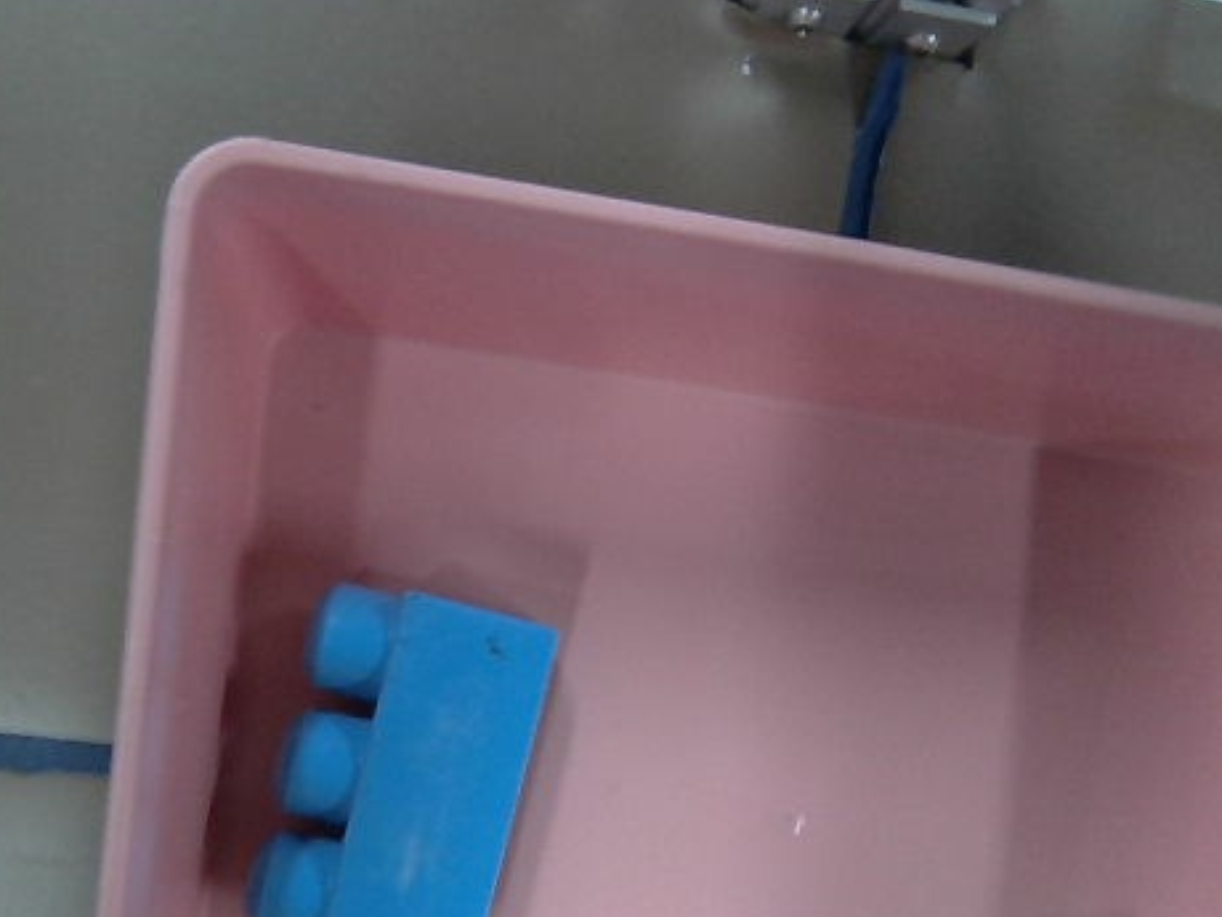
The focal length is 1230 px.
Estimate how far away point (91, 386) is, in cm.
31.9
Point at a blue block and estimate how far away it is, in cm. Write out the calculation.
Position in the image: (423, 777)
Edge pixels: (285, 761), (512, 819)
Size in pixels = √((512 − 285)² + (819 − 761)²) = 234 px
Actual size ≈ 5.8 cm
Depth = focal length × actual size / size in pixels = 1230 × 5.8 / 234 = 30.5 cm
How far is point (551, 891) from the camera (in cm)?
33.5
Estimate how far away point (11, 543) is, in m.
0.319
